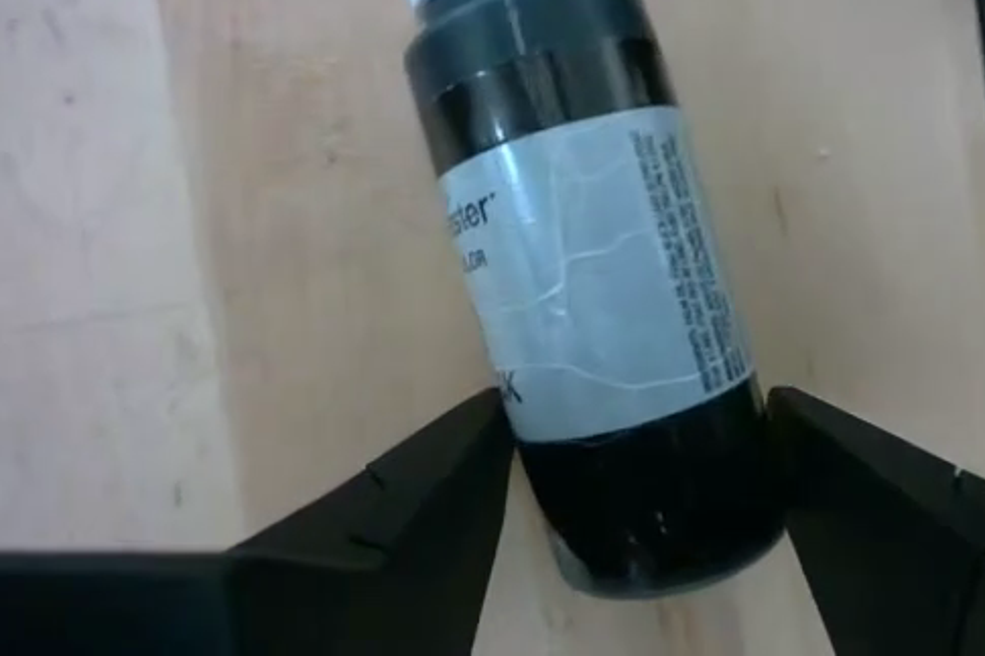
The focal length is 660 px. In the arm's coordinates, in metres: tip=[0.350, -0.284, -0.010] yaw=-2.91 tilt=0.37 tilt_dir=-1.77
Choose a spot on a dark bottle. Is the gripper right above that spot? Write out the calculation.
Dark bottle: pixel (577, 271)
Spot straight below the gripper: (643, 410)
Gap right in the image ~ -0.015 m
Gap up in the image ~ 0.022 m
Image right, in the arm's axes = (cos(yaw), sin(yaw)) = (cos(-2.91), sin(-2.91)) = (-0.973, -0.230)
Image up, in the arm's axes = (-sin(yaw), cos(yaw)) = (0.230, -0.973)
Move = gap right * image right + gap up * image up = -0.015 * (-0.973, -0.230) + 0.022 * (0.230, -0.973) = (0.020, -0.018) m
Goal = tip + move = (0.350, -0.284) + (0.020, -0.018) = (0.370, -0.302) m
Length of the move = sqrt(0.020**2 + (-0.018)**2) = 0.027 m
Lined up (within 0.02 m)? 0.027 >= 0.02, so no
